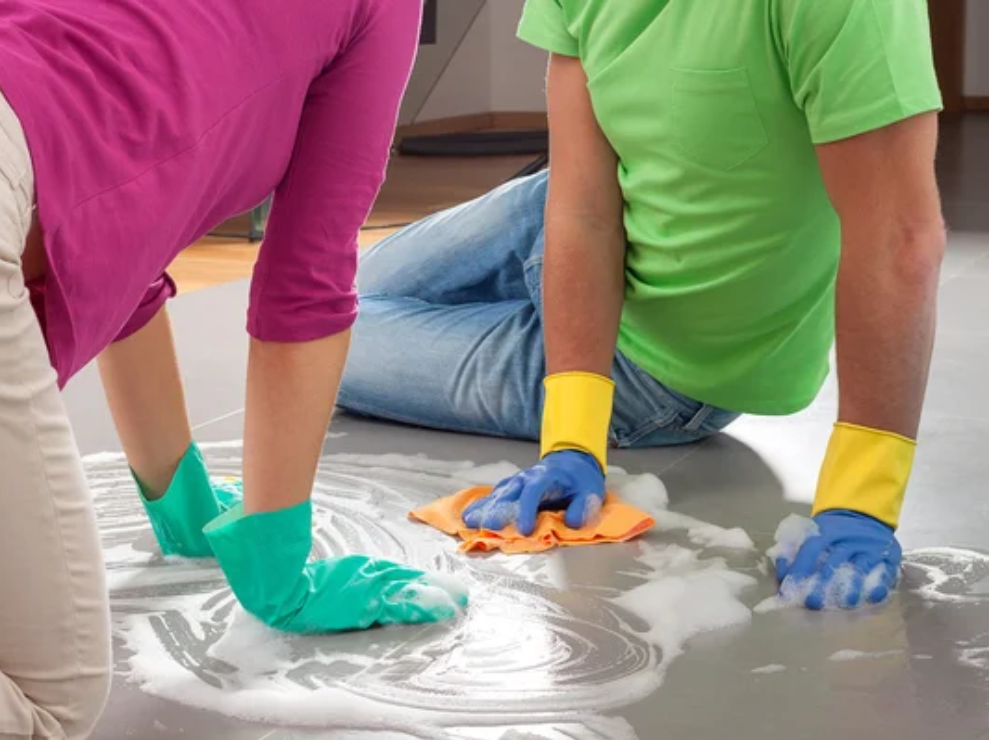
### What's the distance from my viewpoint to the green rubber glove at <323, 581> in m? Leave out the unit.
1.94

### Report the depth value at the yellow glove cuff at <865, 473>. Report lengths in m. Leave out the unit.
2.08

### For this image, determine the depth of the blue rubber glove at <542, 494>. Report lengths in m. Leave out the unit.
2.20

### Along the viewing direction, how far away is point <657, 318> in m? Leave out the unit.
2.38

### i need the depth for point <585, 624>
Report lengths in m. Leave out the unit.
1.97

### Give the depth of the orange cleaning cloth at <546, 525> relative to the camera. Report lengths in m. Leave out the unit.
2.18

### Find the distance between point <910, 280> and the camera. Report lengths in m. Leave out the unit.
2.06

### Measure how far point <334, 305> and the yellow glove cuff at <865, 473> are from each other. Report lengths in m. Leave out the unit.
0.54

